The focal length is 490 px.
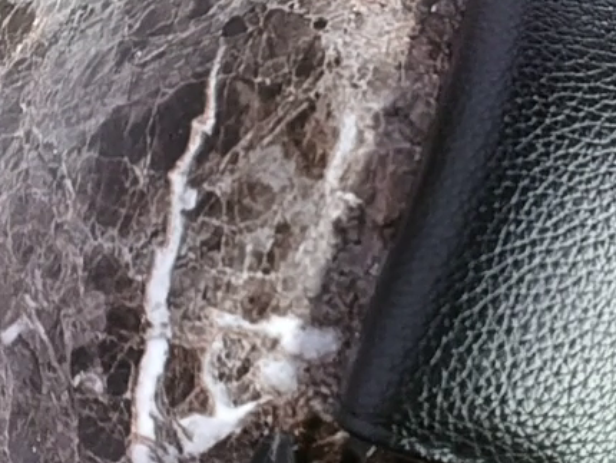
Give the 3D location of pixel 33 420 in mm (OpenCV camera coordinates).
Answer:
(-70, 48, 105)

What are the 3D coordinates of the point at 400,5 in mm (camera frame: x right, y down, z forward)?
(22, -54, 108)

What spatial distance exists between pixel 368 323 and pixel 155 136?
0.065 meters

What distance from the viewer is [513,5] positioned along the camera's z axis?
0.259 ft

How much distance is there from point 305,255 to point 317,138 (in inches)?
1.01

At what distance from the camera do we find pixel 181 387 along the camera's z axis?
0.104 m

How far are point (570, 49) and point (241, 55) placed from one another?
72mm

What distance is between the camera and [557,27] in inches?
3.00

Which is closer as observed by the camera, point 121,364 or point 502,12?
point 502,12

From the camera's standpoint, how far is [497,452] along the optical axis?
0.225 feet

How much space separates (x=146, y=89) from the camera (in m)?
0.111

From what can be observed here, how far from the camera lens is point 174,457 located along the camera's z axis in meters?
0.102

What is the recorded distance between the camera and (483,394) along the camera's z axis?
70 mm

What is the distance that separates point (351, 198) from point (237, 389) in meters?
0.048

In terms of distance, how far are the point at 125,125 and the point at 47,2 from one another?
50 mm

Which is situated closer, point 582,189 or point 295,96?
point 582,189

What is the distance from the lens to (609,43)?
7.4 cm

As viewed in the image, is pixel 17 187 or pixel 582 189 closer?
pixel 582 189

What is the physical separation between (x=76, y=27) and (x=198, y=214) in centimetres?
6.3

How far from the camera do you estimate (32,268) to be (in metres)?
0.109

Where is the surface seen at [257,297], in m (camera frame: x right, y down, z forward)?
(-0.011, 0.014, 0.104)
